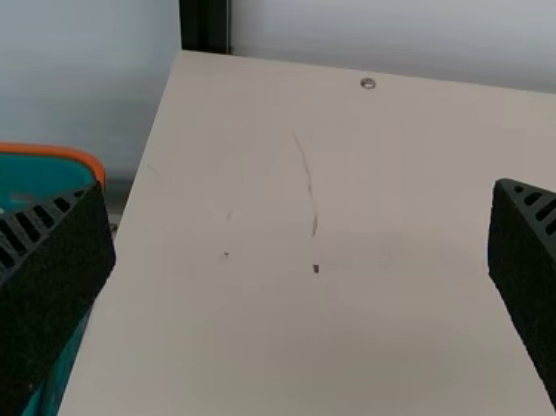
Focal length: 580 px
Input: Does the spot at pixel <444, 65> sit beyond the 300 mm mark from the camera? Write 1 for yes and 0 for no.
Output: 1
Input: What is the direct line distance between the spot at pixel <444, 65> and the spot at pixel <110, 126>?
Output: 364 mm
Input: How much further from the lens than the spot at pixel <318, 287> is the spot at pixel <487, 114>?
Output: 128 mm
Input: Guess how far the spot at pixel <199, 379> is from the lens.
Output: 321 mm
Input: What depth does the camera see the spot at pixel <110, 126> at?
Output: 654 mm
